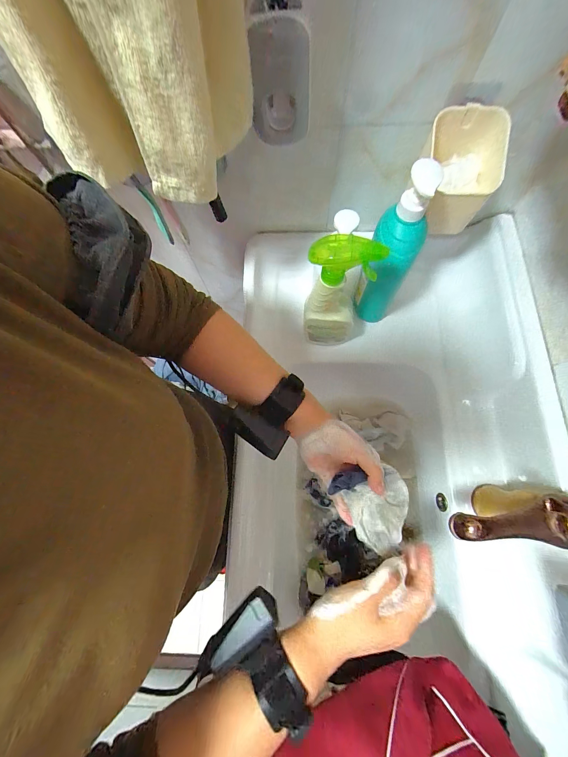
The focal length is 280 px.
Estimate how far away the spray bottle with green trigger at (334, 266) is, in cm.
43.8
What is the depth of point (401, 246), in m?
0.418
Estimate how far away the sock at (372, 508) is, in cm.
33.4
